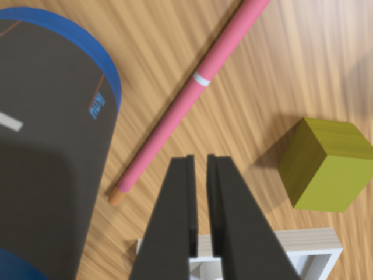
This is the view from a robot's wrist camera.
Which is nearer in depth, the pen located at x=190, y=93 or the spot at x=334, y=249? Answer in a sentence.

Out of the pen located at x=190, y=93 and the spot at x=334, y=249, closest to the camera is the pen located at x=190, y=93.

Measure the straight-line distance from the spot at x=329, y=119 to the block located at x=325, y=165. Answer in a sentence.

The spot at x=329, y=119 and the block located at x=325, y=165 sit about 0.031 m from each other.

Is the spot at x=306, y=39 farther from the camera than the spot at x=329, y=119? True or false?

false

